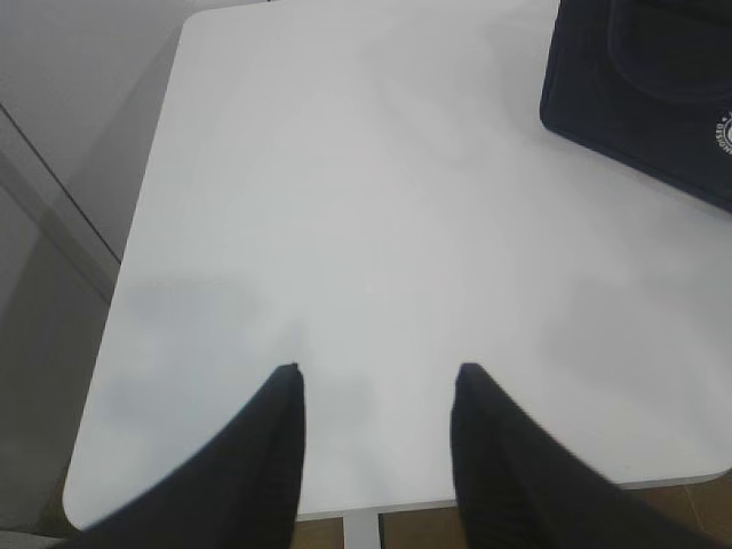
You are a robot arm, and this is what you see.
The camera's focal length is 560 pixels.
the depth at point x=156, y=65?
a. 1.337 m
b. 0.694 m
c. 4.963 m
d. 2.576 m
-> b. 0.694 m
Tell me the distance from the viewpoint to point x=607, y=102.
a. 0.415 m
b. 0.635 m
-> a. 0.415 m
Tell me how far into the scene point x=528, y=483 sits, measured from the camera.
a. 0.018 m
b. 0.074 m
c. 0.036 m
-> b. 0.074 m
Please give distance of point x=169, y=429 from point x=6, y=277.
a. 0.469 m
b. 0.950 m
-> a. 0.469 m
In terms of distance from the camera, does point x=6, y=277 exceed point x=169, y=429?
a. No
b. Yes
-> b. Yes
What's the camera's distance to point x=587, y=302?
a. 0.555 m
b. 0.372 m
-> b. 0.372 m
